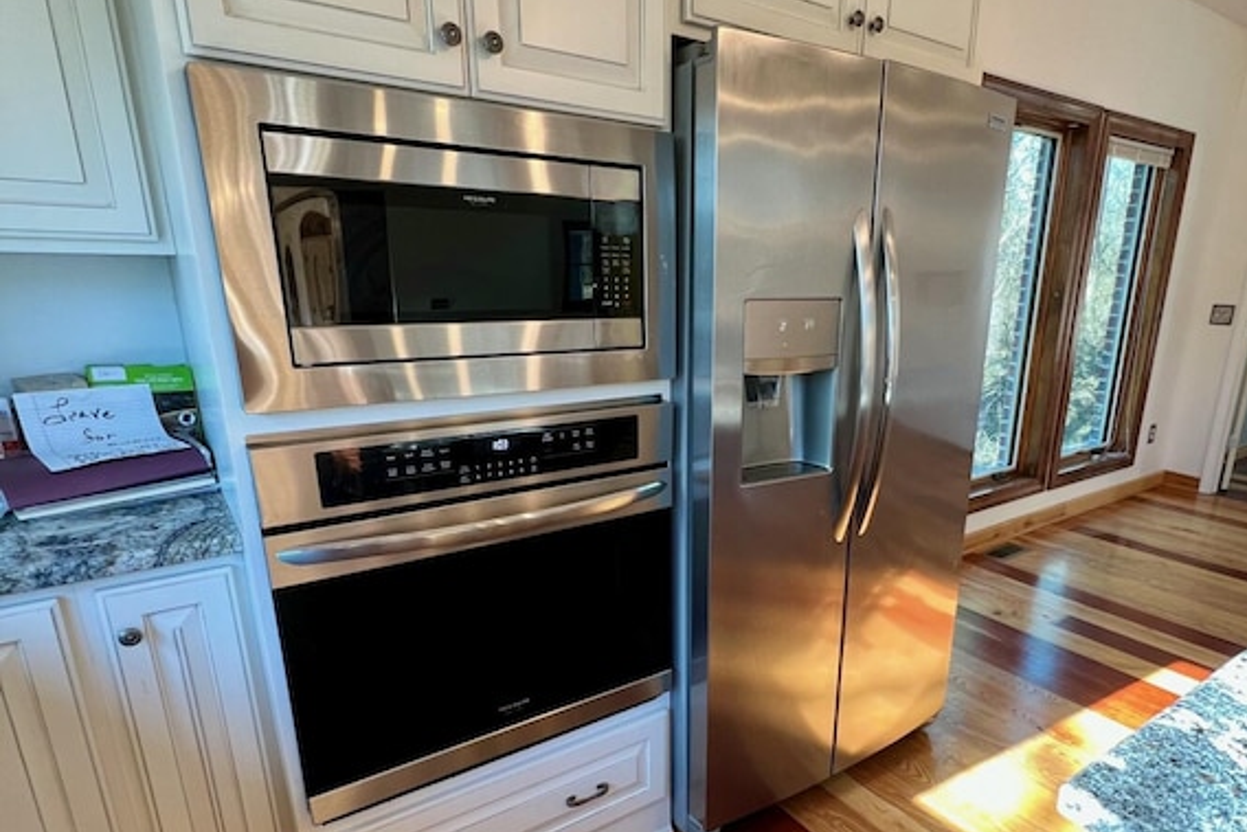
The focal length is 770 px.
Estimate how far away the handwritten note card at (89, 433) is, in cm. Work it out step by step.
Edges: (12, 397), (186, 448)
Actual size ≈ 33.9 cm
Size in pixels = √((186 - 12)² + (448 - 397)²) = 181 px
Distance = focal length · actual size / size in pixels = 770 · 33.9 / 181 = 144.2 cm
